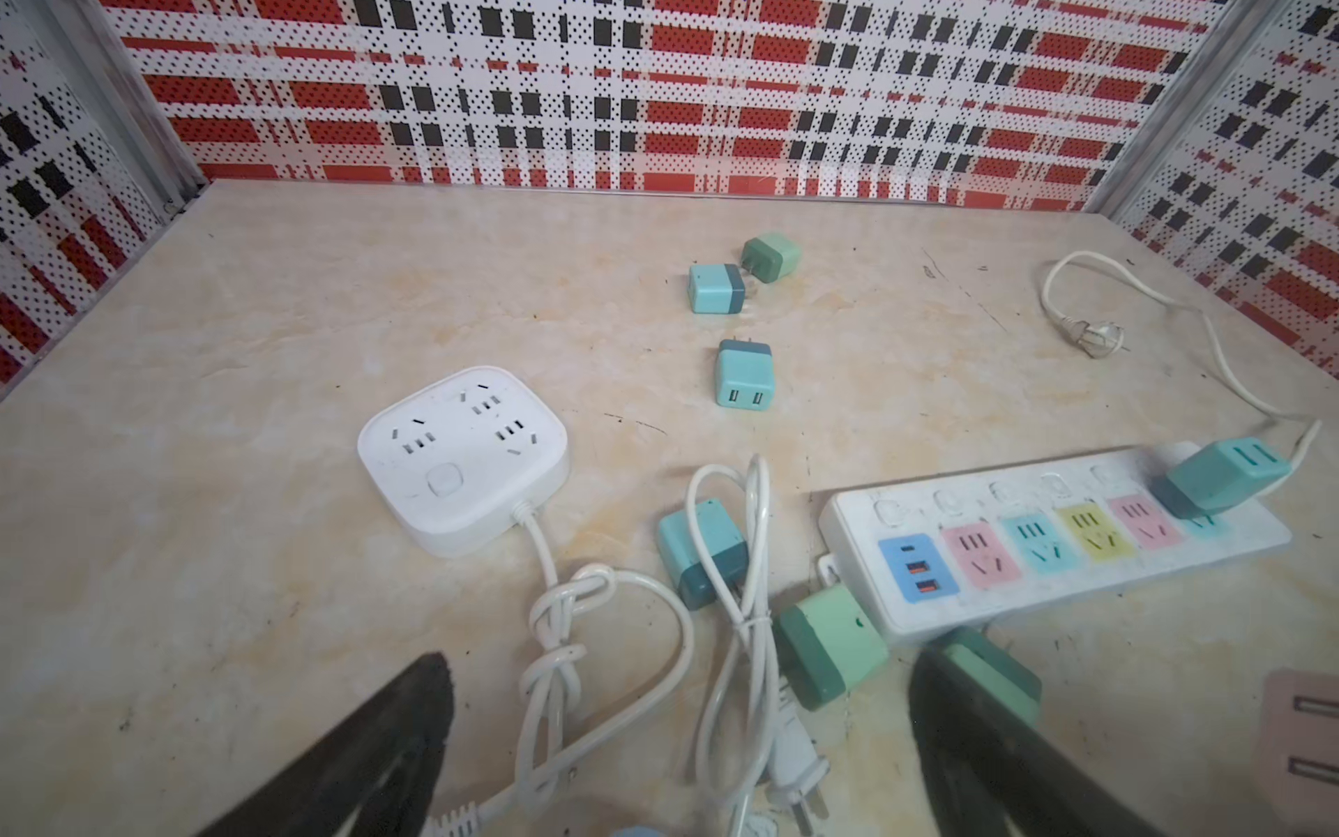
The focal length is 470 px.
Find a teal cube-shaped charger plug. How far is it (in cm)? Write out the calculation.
Location: (746, 381)
Endpoints: (745, 342), (745, 409)
Span in pixels = 409 - 342 = 67 px
Real span: about 4.8 cm
Distance = focal length * real span / span in pixels = 470 * 4.8 / 67 = 33.7 cm
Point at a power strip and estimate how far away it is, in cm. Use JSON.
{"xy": [955, 550], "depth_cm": 26.5}
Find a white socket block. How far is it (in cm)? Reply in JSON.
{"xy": [462, 451], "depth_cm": 26.8}
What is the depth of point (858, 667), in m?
0.223
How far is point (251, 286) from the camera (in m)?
0.380
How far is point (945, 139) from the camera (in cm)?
64.5
